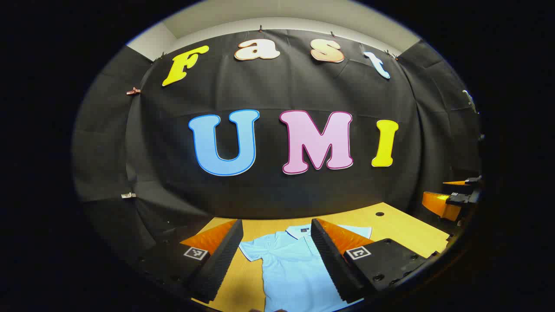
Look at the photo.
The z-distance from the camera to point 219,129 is fifty-eight centimetres.
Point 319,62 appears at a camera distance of fifty-five centimetres.
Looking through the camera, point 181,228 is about fifty-nine centimetres away.
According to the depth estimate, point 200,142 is fifty-eight centimetres from the camera.
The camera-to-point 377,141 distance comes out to sixty-one centimetres.
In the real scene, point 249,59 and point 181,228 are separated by one hundred sixteen centimetres, point to point.
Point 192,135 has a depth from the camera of fifty-seven centimetres.
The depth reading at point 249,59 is fifty-five centimetres.
